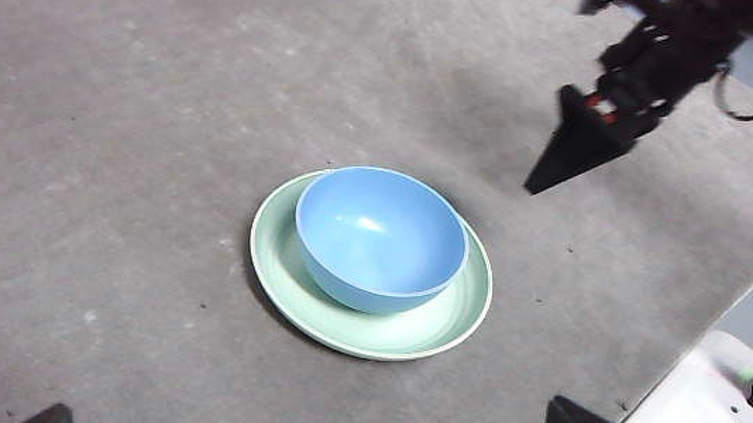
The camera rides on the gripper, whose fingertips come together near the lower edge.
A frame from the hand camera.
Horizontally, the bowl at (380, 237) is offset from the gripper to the right.
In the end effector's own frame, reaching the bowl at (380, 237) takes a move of 5.7 cm to the right, 9.8 cm down and 41.3 cm forward.
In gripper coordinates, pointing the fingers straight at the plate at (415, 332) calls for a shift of 7.9 cm to the right and 15.2 cm down.
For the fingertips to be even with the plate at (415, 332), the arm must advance 34.1 cm.
